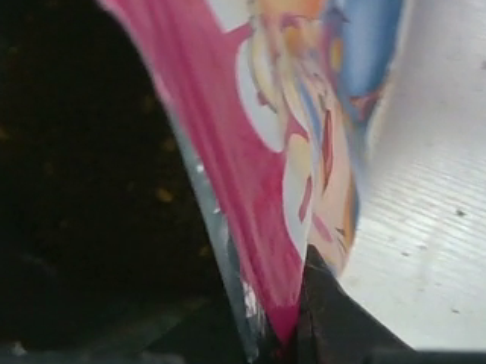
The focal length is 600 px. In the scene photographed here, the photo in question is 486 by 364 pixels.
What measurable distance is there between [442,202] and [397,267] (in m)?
0.052

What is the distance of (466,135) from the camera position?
33.5 cm

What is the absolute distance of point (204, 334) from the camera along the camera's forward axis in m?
0.087

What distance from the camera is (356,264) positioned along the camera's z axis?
0.382 m

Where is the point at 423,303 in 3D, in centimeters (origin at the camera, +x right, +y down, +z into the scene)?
(11.3, 7.7, 36.7)

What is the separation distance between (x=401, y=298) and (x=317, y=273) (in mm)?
277

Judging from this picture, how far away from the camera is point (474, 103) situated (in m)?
0.329

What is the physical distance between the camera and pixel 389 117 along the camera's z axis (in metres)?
0.353

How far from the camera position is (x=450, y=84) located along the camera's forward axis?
1.093 feet

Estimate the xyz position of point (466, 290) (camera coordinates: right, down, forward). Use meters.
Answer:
(0.136, 0.066, 0.353)

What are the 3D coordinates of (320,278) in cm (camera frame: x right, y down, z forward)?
(1.5, 1.8, 11.2)

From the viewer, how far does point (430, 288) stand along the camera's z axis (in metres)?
0.363

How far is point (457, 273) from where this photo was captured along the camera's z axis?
0.353m

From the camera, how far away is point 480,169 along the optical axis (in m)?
0.335
